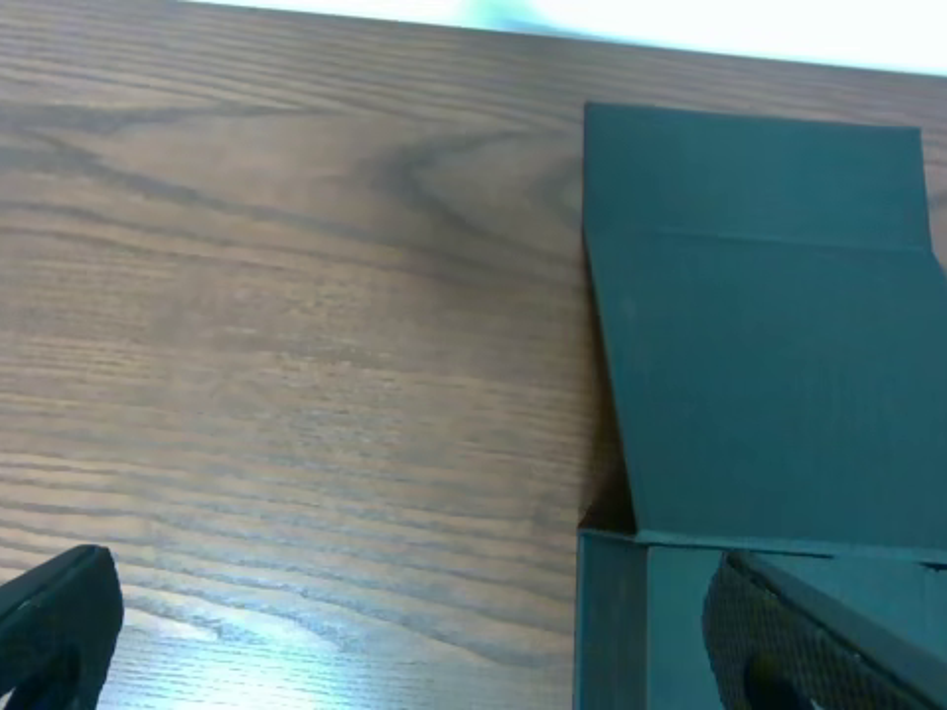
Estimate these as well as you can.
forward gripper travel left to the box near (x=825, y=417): 18 centimeters
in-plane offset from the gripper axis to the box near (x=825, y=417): right 19 centimeters; down 8 centimeters
